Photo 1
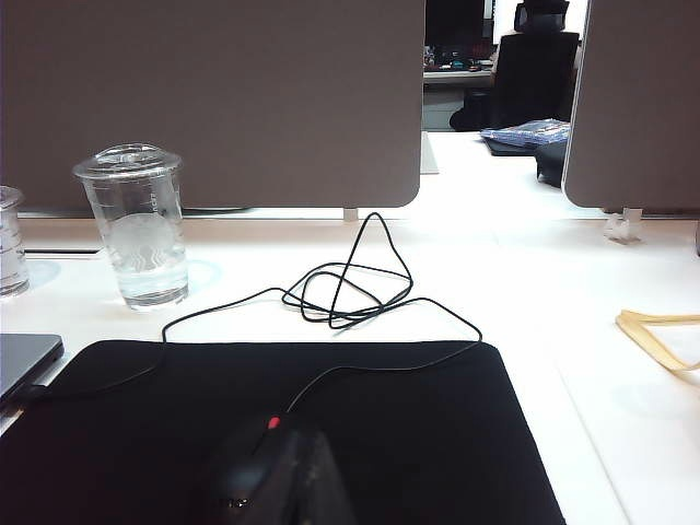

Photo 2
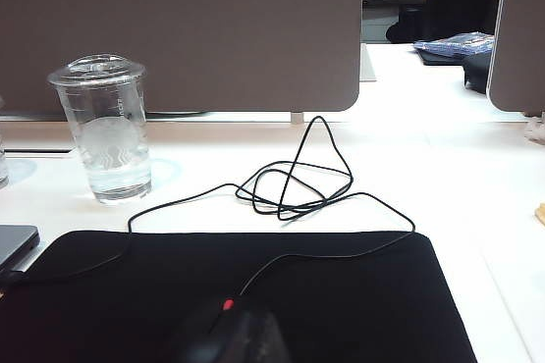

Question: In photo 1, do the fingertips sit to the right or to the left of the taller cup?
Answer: Right.

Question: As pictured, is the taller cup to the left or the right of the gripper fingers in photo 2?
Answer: Left.

